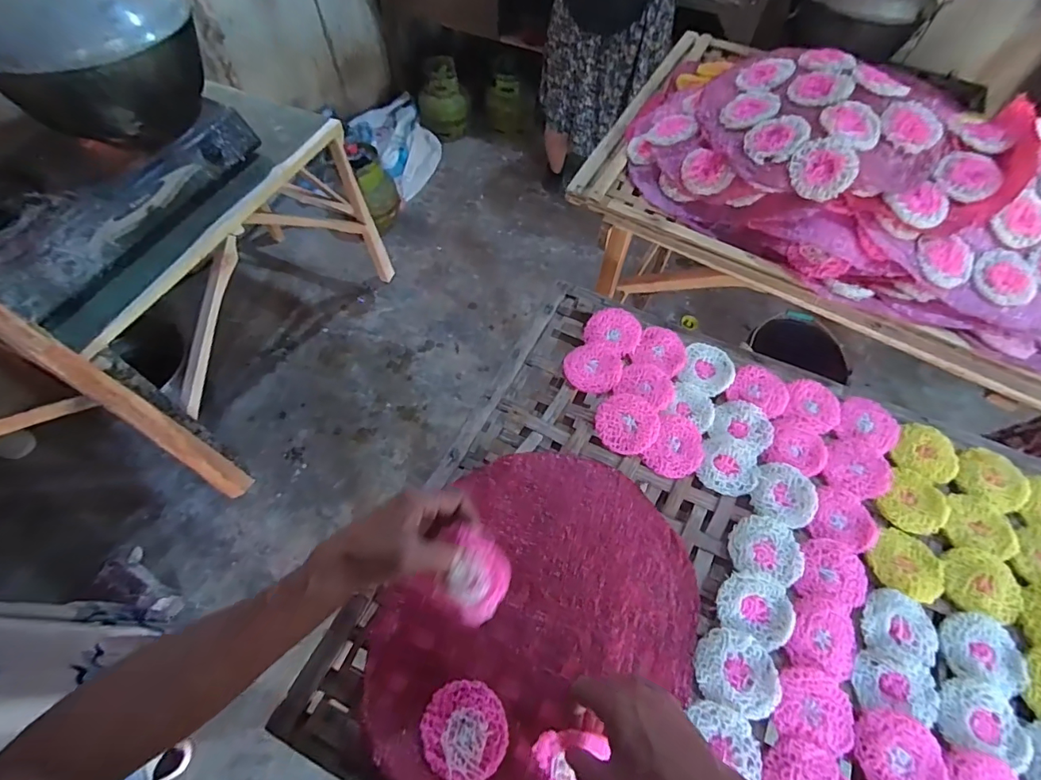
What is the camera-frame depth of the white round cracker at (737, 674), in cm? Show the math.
Edges: (748, 634), (748, 719)
True size across the view ≈ 8.5 cm
Size in the image = 719 − 634 = 85 px
Focal length ≈ 470 px
Distance = focal length × true size / size in the image = 470 × 8.5 / 85 = 47.0 cm
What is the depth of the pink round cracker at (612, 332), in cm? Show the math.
Edges: (588, 320), (640, 339)
True size across the view ≈ 7.9 cm
Size in the image = √((640 − 588)² + (339 − 320)²) = 55 px
Distance = focal length × true size / size in the image = 470 × 7.9 / 55 = 67.5 cm
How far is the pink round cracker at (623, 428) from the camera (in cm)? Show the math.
Edges: (594, 424), (661, 424)
True size across the view ≈ 8.4 cm
Size in the image = 661 − 594 = 67 px
Distance = focal length × true size / size in the image = 470 × 8.4 / 67 = 58.9 cm
